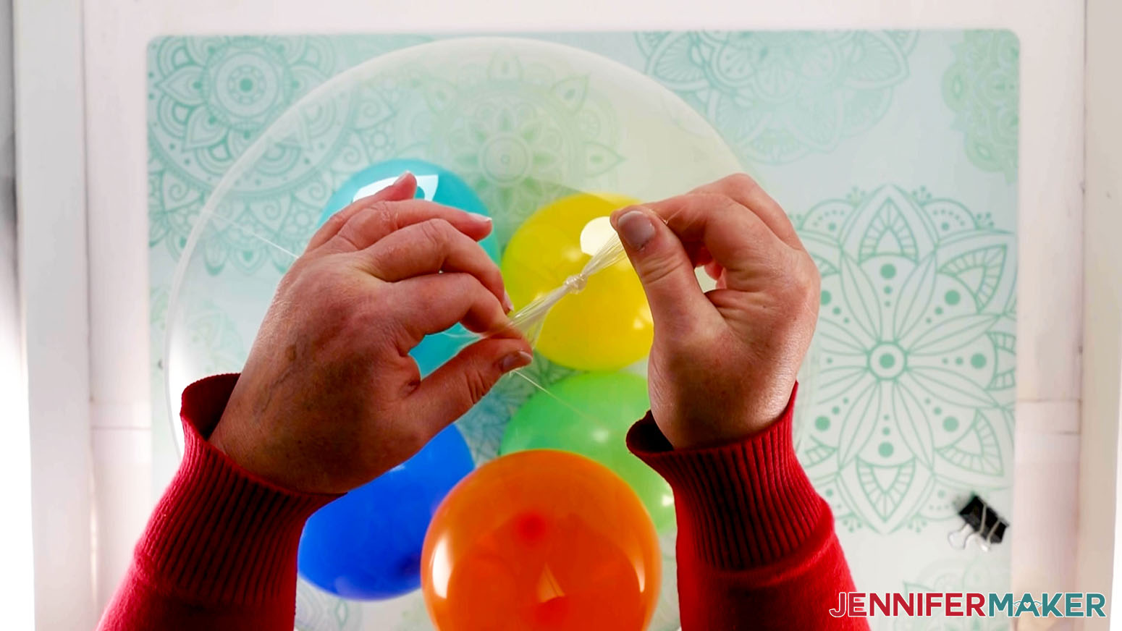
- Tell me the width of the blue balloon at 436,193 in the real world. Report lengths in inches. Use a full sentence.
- The blue balloon at 436,193 is roughly 4.8 inches across.
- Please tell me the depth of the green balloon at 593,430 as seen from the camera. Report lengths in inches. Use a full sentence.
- Judging by eye, the green balloon at 593,430 is 24.7 inches from the camera.
